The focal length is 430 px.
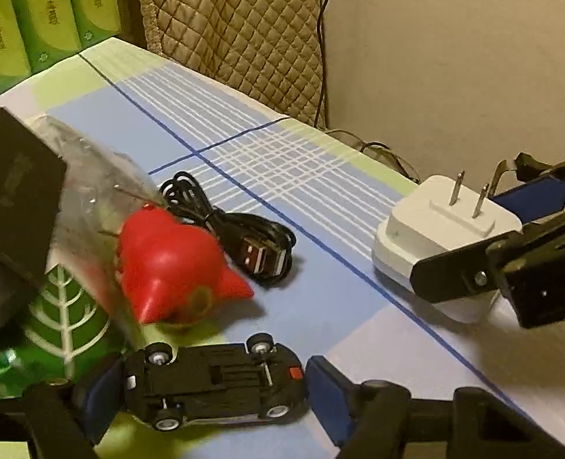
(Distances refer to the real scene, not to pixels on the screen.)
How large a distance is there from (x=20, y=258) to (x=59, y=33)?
0.461m

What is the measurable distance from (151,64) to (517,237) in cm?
41.9

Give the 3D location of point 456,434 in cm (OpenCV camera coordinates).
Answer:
(3.6, 3.9, 7.3)

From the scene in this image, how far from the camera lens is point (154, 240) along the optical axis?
17.6cm

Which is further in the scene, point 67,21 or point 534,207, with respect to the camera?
point 67,21

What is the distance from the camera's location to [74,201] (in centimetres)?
20.1

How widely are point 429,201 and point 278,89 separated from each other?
695 mm

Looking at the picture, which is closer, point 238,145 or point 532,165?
point 238,145

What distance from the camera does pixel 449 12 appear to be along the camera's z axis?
0.639 meters

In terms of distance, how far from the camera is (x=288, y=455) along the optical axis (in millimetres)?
147

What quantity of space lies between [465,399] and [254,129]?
0.275m

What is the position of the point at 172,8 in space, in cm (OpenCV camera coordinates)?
(-16.1, -35.2, 60.6)

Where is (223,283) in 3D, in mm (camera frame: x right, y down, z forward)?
(-24, 22, 175)

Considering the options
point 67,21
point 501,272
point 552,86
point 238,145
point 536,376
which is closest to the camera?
point 501,272

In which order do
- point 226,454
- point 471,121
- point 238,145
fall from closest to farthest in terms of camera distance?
point 226,454
point 238,145
point 471,121

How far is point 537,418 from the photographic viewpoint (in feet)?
0.510

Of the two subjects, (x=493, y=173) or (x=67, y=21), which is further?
(x=493, y=173)

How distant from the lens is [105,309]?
0.168m

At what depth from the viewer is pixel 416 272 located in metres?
0.174

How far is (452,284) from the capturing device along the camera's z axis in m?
0.161

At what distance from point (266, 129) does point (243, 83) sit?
0.490 m

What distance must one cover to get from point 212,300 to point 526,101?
66.4cm

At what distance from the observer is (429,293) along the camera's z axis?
0.171 metres
